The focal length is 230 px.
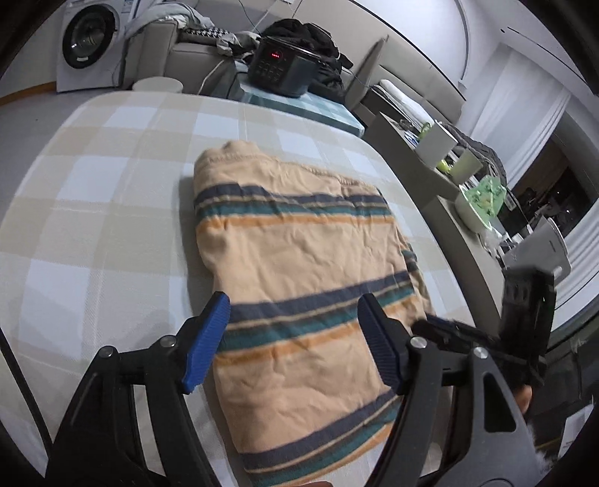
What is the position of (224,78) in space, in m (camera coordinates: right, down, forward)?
(-0.396, -0.927, 1.059)

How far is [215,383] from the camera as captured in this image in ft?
0.465

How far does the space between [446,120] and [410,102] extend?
1.490 meters

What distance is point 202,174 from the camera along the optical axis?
0.223 metres

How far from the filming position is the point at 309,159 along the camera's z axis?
388mm

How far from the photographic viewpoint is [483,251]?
17.27 inches

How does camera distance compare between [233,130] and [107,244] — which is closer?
[107,244]

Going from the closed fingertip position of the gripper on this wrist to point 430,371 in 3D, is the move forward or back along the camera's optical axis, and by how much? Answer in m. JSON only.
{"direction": "back", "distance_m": 0.074}

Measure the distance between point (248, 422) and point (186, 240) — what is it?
0.165m

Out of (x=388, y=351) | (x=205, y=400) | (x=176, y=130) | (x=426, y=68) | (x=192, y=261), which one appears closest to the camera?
(x=388, y=351)

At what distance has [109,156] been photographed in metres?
0.212

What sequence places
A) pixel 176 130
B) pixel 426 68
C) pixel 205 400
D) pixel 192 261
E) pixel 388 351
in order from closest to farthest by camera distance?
pixel 388 351, pixel 205 400, pixel 192 261, pixel 176 130, pixel 426 68

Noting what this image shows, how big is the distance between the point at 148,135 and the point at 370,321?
35.2 cm

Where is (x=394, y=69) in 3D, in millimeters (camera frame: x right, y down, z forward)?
(1227, -2035, 2003)

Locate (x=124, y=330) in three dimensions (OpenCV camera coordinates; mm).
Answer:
(-129, 70, 132)

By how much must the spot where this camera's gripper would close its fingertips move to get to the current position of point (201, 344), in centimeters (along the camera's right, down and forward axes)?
(-3.5, 0.5, -5.4)

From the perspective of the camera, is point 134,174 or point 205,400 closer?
point 205,400

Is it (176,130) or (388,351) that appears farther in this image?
(176,130)

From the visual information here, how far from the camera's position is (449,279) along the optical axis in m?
0.367

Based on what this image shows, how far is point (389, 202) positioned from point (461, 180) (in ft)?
1.811

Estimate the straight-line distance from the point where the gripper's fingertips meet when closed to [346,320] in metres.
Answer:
0.095

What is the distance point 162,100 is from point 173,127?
0.132 meters

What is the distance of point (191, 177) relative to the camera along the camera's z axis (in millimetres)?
251

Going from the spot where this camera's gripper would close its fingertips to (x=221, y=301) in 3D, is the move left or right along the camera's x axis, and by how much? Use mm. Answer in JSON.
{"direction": "left", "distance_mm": 34}

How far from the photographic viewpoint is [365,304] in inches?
4.06

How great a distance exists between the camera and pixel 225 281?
0.561 feet
